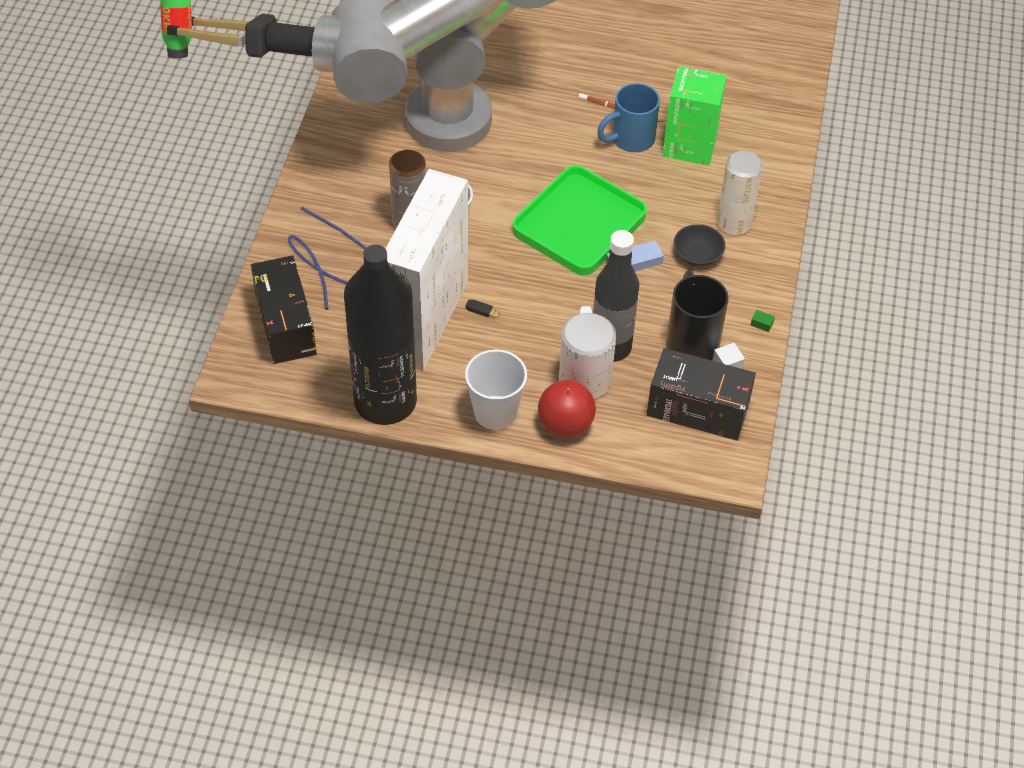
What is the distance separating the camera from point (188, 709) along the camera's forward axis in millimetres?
2901

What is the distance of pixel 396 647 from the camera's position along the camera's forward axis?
2.977 meters

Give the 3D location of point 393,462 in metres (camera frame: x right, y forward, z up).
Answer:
(-0.220, 3.203, -0.145)

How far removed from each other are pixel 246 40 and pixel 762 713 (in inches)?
54.81

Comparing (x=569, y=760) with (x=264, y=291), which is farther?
(x=569, y=760)

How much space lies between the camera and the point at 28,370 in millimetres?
3314

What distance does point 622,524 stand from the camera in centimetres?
313.2

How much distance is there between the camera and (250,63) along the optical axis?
12.545 feet

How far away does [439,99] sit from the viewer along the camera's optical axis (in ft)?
8.671

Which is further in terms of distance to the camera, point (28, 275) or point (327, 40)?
point (28, 275)

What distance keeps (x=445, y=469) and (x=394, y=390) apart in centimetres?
88.3

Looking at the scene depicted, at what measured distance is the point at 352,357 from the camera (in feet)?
7.534

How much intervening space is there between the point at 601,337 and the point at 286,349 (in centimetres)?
44.5

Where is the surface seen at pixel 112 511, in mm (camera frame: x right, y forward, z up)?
(-723, 3129, -231)

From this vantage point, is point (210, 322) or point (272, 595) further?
point (210, 322)

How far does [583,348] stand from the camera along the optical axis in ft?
7.651

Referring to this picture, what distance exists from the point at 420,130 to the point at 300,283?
14.85 inches
